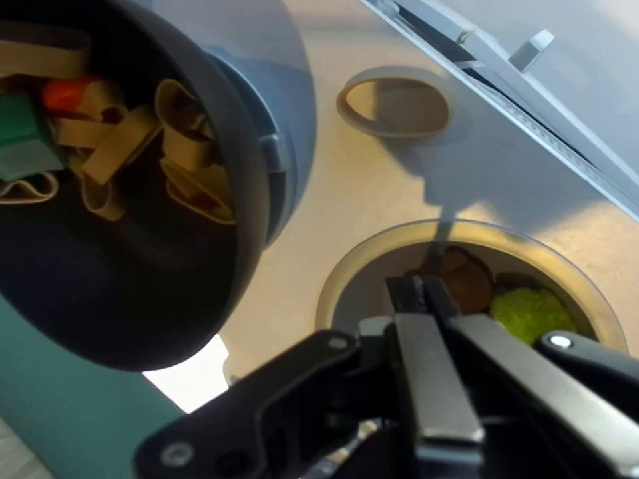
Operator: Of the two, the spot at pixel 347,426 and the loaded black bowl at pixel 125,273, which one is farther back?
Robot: My answer is the loaded black bowl at pixel 125,273.
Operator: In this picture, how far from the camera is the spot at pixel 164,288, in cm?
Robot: The camera is 26.1 centimetres from the spot at pixel 164,288.
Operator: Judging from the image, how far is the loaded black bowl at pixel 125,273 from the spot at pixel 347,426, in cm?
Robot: It comes to 19.3 centimetres.
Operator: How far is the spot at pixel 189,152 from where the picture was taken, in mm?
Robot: Close to 198 millimetres.
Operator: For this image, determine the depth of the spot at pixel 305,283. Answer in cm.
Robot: Depth: 28.4 centimetres.
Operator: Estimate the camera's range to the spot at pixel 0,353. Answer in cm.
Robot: Around 126.9 centimetres.
